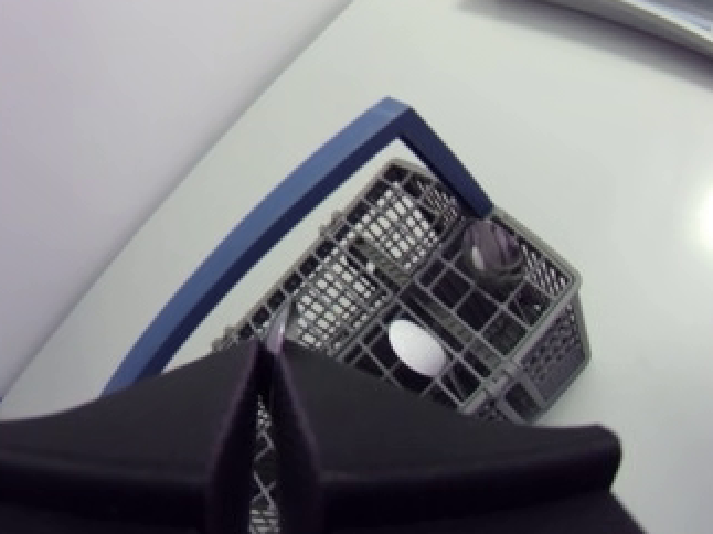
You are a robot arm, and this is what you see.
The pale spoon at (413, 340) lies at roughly 21.9 cm from the camera.
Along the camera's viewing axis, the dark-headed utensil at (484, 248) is 22.9 cm out.
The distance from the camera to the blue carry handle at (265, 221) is 18.5 cm.
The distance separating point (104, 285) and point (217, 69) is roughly 35.1 cm.
